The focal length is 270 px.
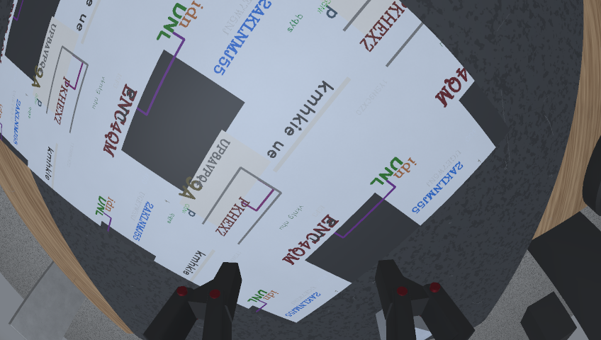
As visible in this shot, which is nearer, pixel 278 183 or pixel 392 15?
pixel 392 15

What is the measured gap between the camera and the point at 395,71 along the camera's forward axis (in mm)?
111

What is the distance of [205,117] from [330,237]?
9.4 cm

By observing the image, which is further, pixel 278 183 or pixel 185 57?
pixel 278 183

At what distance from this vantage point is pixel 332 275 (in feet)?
0.56

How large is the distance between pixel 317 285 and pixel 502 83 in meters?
0.17

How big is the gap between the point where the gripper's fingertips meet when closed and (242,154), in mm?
65

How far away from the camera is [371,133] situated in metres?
0.12

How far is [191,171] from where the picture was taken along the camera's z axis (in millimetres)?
134

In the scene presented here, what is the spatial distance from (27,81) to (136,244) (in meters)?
0.14

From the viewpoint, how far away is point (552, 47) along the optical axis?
9.8 cm

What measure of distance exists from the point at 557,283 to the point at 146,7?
178.6 centimetres

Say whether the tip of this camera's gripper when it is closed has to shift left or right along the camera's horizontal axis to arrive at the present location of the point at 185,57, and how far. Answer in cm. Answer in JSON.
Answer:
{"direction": "left", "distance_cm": 5.5}

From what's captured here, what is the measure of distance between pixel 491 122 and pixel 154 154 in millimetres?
179

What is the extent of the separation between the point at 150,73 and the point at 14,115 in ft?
0.43

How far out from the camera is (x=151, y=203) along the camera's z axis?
144mm

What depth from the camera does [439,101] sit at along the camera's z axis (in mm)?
117

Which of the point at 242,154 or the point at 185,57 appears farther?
the point at 242,154

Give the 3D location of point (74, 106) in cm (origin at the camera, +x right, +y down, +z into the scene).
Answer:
(-12.8, -3.6, 11.6)

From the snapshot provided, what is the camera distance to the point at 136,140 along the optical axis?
4.97 inches

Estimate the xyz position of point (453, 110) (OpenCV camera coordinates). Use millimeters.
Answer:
(75, -29, 119)

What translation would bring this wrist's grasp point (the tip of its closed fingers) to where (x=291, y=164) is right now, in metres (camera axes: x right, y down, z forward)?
(-0.008, -0.051, 0.010)

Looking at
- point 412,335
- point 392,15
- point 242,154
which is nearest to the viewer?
point 412,335

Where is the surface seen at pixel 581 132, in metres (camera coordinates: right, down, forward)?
(0.201, -0.027, 0.121)

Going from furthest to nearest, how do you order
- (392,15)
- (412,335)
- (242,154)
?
(242,154)
(392,15)
(412,335)

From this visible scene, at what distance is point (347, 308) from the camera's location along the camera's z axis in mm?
189
